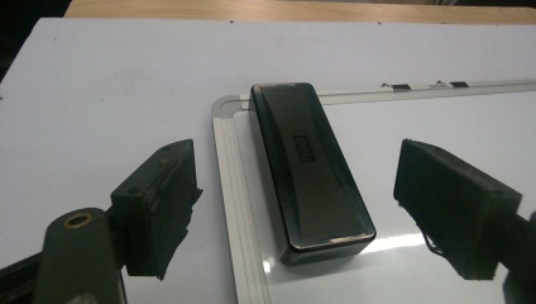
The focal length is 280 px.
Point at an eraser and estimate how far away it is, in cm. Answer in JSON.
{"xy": [306, 167], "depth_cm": 16.5}
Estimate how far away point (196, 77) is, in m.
0.261
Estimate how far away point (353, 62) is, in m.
0.310
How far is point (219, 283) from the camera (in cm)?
15.6
